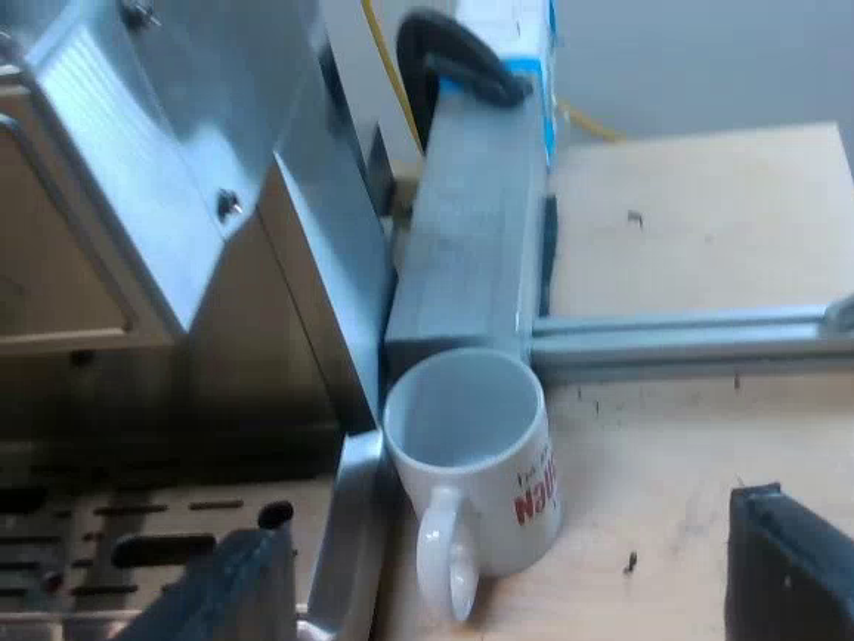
Judging from the image, the white mug is about 0.12 metres long.
The width of the white mug is 0.07 metres.
